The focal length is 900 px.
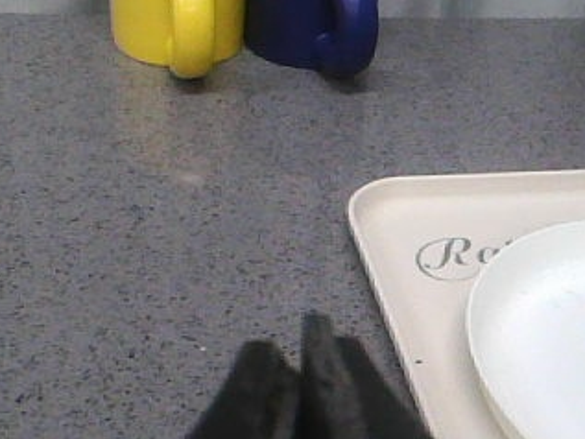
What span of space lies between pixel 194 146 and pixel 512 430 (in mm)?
243

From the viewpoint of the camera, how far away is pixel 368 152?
0.497 m

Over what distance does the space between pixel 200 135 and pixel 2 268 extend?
0.483 ft

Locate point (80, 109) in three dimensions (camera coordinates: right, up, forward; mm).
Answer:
(-121, 63, 516)

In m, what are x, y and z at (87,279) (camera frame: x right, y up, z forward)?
(-0.088, -0.026, 0.389)

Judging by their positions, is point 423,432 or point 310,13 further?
point 310,13

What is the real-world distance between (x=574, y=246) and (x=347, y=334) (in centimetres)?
11.7

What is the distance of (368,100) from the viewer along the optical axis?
1.809ft

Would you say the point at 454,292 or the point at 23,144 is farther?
the point at 23,144

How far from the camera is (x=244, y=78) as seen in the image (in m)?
0.566

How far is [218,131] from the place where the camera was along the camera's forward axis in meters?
0.506

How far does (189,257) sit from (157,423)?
9.9cm

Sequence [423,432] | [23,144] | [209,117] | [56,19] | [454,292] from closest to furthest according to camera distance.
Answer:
[423,432] < [454,292] < [23,144] < [209,117] < [56,19]

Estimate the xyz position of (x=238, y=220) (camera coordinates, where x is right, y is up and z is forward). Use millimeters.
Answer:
(-26, 0, 434)

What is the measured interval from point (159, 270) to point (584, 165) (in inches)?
9.78

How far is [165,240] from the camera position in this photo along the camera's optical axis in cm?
41.6

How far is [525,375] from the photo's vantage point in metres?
0.354

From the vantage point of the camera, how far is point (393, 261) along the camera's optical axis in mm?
412

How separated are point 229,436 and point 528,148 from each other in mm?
448

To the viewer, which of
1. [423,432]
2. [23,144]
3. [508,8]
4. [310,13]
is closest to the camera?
[423,432]

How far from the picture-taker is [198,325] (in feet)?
1.210

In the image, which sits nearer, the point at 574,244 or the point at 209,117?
the point at 574,244

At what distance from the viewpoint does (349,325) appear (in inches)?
14.78
